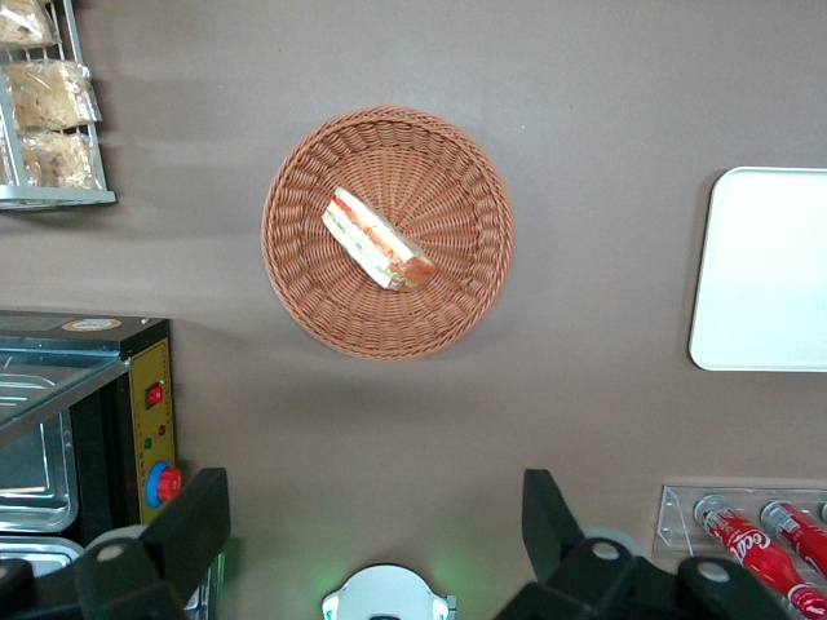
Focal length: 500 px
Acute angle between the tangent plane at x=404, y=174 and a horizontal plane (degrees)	2°
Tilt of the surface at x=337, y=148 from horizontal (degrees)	56°
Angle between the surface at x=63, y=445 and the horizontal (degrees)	22°
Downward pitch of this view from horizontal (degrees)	78°
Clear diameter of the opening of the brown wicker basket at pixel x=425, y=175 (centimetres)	27.5 centimetres
